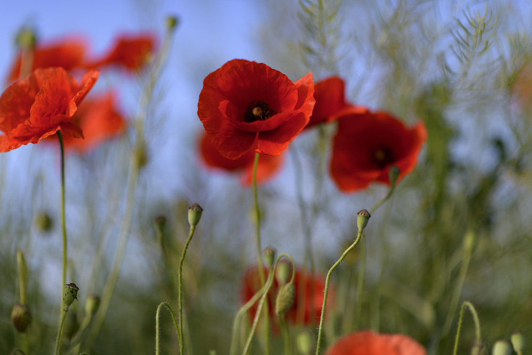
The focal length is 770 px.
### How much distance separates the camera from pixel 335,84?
48.3cm

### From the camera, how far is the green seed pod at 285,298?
41.6cm

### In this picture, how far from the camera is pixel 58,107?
43.2cm

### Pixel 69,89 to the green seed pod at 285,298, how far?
16.7cm

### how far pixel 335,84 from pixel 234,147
9.5cm

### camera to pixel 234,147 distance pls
42.2cm

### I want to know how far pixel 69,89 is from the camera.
43.5cm

